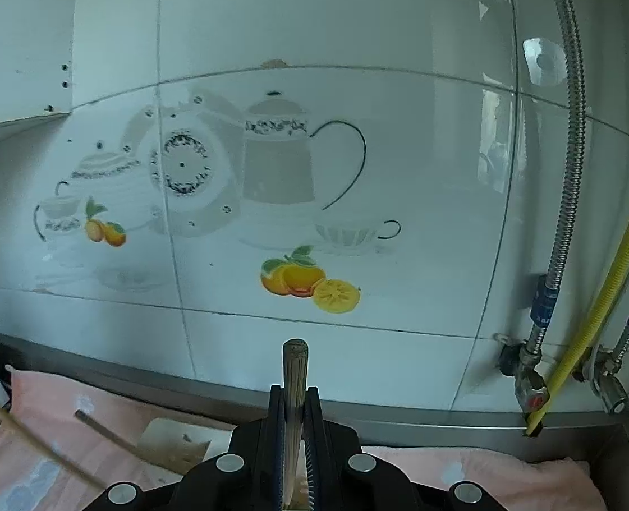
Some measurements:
Q1. the camera and the white utensil holder near column 173, row 442 less than 61 centimeters apart? (Y/N)
A1. Y

Q2. the camera and pixel column 76, row 269 less than 20 centimeters apart? (Y/N)
A2. N

Q3. the camera and pixel column 472, row 437 less than 20 centimeters apart? (Y/N)
A3. N

Q4. the camera and pixel column 443, row 156 less than 11 centimeters apart? (Y/N)
A4. N

Q5. the camera and pixel column 453, row 199 less than 40 centimeters apart? (Y/N)
A5. Y

Q6. the camera and pixel column 458, row 395 less than 80 centimeters apart? (Y/N)
A6. Y

Q7. I need to know: is pixel column 221, row 505 over 3.3 centimeters from the camera? (Y/N)
A7. Y

Q8. Pixel column 385, row 161 — depth (cm)?
A8. About 28.9 centimeters.

